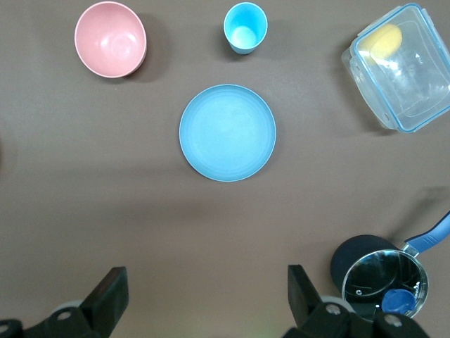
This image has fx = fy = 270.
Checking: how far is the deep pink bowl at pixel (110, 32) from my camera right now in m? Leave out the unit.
0.546
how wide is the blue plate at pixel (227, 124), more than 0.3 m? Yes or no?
no
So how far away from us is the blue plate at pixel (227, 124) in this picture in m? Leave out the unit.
0.575
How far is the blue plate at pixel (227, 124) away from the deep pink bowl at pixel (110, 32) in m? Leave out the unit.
0.302
